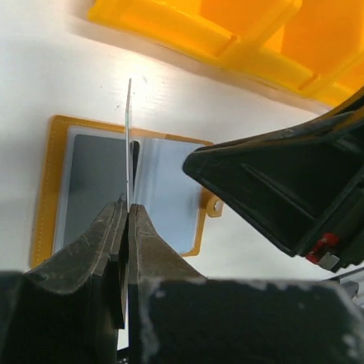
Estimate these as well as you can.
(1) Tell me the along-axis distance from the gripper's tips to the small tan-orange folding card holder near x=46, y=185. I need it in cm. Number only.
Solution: 5.5
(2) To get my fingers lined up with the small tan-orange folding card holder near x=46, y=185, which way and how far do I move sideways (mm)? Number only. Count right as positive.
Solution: -56
